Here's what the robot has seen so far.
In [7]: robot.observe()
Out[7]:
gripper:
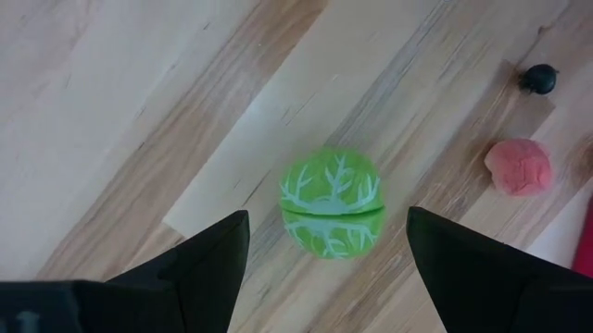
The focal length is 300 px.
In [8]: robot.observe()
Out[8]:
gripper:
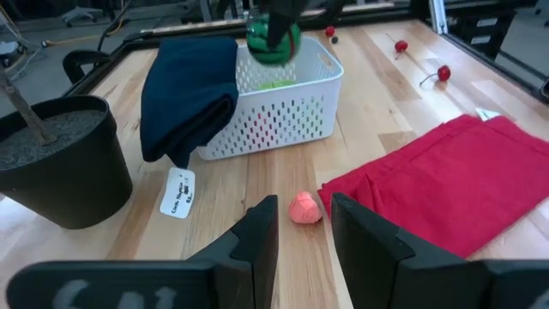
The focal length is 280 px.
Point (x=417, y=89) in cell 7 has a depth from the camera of 163 mm.
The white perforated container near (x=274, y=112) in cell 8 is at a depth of 305 mm.
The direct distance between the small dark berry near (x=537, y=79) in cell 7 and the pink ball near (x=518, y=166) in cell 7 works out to 47 mm.
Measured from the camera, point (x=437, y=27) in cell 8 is 614 mm away.
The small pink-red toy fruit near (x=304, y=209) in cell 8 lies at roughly 255 mm from the camera.
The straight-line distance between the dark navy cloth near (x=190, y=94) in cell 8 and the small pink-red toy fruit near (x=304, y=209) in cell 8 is 159 mm.
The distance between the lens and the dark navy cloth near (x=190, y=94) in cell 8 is 280 mm.
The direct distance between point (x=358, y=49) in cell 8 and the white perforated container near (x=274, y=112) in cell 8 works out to 369 mm.
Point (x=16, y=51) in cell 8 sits 3556 mm from the camera.
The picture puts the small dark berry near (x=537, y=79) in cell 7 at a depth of 154 mm.
